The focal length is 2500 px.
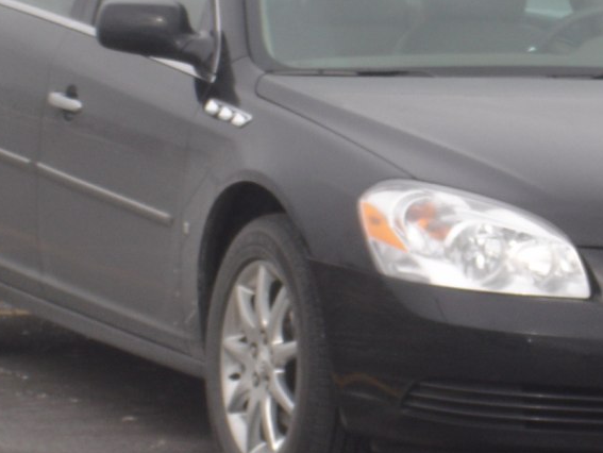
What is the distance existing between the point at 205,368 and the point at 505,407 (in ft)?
3.64

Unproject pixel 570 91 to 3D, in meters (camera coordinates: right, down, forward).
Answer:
(0.69, -0.35, 6.41)

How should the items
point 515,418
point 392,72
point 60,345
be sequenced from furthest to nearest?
point 60,345 > point 392,72 > point 515,418

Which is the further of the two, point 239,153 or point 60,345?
point 60,345

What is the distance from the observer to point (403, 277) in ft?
18.2

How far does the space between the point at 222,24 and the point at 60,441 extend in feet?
3.95

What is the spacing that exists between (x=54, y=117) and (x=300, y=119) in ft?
4.11

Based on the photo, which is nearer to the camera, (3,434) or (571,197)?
(571,197)

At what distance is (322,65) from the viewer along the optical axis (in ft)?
21.2

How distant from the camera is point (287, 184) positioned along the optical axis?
233 inches

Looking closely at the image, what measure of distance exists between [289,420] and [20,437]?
1.17 m

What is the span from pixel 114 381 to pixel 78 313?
638mm

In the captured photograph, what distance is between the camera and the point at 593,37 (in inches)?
270

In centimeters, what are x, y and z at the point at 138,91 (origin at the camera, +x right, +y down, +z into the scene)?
(-43, -36, 672)

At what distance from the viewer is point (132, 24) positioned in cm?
643

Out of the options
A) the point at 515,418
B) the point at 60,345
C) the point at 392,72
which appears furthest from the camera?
the point at 60,345

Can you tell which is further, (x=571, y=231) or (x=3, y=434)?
(x=3, y=434)

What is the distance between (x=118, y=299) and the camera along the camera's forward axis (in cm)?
683

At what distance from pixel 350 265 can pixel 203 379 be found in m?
1.39

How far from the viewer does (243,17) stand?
658 centimetres

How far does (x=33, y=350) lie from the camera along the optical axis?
26.8ft

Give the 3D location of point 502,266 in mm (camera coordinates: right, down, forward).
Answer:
(441, 87, 5479)

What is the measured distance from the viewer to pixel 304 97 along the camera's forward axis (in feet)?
20.3
